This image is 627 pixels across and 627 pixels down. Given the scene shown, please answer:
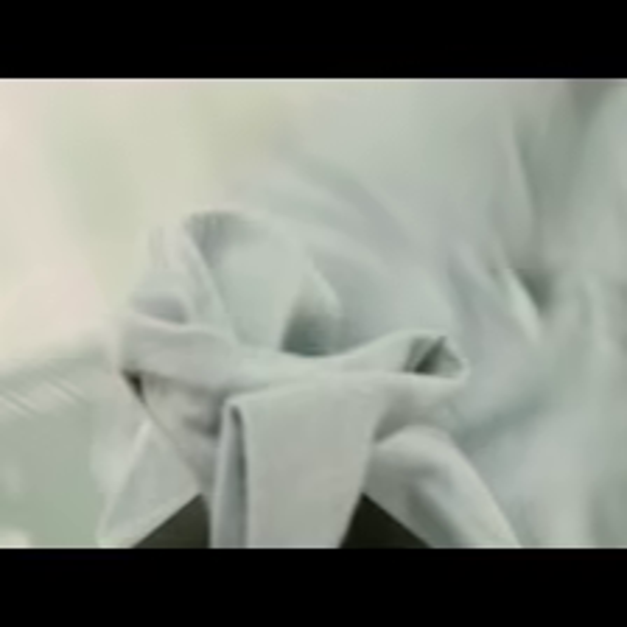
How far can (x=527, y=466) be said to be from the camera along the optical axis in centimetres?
27.1

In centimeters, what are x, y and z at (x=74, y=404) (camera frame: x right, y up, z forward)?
(-10.7, -3.0, 34.8)

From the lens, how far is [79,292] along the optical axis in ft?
1.068

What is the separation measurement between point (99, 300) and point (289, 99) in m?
0.135

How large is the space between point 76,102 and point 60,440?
0.179 meters

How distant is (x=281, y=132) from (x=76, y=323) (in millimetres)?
144

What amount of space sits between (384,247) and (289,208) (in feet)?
0.147

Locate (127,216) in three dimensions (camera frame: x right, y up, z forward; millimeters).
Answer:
(-68, 62, 302)

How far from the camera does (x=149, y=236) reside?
0.301m

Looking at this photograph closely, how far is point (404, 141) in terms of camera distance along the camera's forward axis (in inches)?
10.41

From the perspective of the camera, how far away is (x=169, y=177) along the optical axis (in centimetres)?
28.7

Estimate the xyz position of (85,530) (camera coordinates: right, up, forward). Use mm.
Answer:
(-107, -104, 366)

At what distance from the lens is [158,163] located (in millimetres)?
286

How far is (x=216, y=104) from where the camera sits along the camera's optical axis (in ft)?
0.896

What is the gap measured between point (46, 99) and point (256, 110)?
102 mm

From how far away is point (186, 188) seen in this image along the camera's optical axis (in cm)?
28.6

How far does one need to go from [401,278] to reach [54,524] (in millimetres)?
244

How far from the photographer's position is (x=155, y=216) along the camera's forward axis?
29.6 cm
